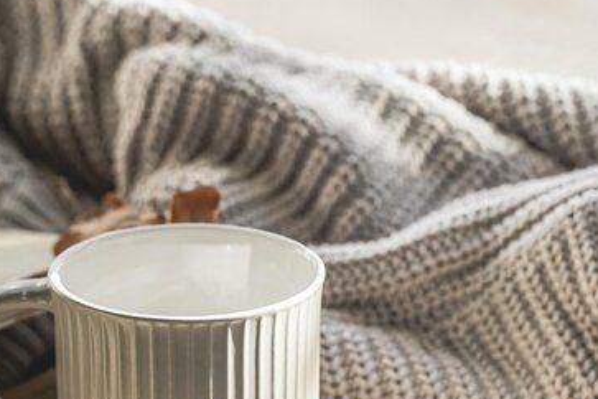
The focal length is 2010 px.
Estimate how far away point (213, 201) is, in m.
0.738
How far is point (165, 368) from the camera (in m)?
0.588
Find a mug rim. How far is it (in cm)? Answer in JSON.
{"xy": [203, 315], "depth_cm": 61.8}
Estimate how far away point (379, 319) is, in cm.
72.5
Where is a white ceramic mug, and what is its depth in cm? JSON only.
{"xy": [172, 380], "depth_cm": 59.0}
